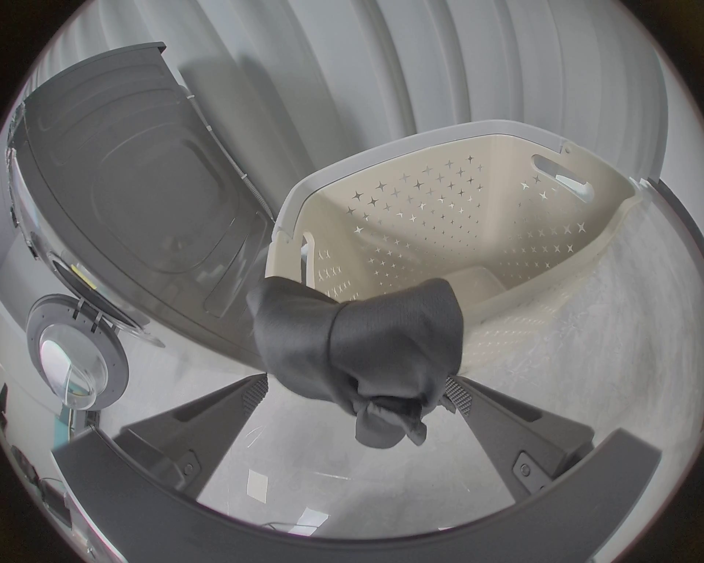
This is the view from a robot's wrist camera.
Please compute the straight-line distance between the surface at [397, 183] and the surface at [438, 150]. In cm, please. approximately 8.9 centimeters
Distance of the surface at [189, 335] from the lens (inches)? approximately 10.0 inches
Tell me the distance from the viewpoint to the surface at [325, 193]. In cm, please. approximately 28.3 centimeters
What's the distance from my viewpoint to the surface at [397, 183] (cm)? approximately 29.2 centimeters
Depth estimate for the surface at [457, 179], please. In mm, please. approximately 286 millimeters
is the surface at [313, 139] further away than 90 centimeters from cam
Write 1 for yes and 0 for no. 0
